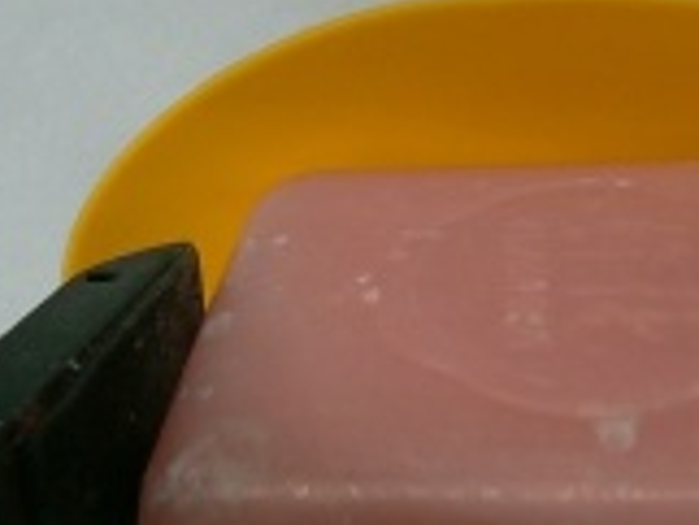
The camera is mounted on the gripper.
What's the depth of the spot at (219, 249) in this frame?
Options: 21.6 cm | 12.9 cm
12.9 cm

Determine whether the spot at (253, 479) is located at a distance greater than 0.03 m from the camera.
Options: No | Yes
Yes

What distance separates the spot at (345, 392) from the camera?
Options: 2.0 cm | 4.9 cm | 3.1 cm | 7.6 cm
7.6 cm

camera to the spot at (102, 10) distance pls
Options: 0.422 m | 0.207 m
0.207 m

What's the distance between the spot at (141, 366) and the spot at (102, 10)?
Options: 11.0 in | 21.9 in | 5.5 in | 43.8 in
5.5 in

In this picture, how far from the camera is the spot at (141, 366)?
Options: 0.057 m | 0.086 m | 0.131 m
0.086 m

